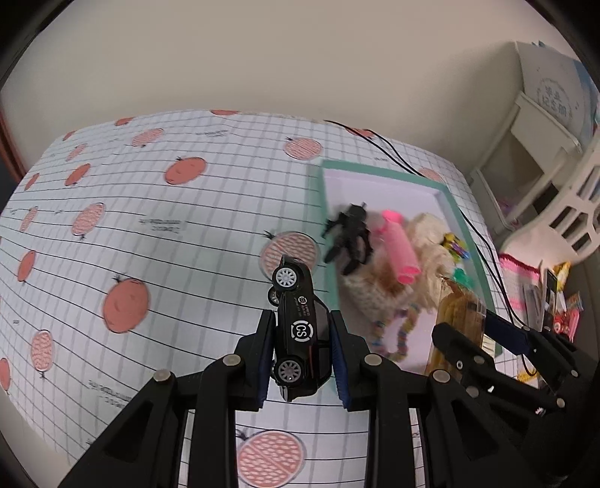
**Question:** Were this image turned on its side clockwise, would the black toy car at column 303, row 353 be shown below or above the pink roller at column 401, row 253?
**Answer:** above

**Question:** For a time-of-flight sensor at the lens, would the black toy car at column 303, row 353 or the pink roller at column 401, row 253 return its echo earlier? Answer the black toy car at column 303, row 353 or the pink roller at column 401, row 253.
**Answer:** the black toy car

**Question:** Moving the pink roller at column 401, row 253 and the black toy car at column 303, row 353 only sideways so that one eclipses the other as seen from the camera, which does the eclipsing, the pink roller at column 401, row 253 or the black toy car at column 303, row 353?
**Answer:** the black toy car

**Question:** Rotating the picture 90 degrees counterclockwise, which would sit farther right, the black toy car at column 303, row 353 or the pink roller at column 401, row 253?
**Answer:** the black toy car

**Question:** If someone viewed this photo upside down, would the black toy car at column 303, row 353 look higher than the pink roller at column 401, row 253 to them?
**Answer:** yes

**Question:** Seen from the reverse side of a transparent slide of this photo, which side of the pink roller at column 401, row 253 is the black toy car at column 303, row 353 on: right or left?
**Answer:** right

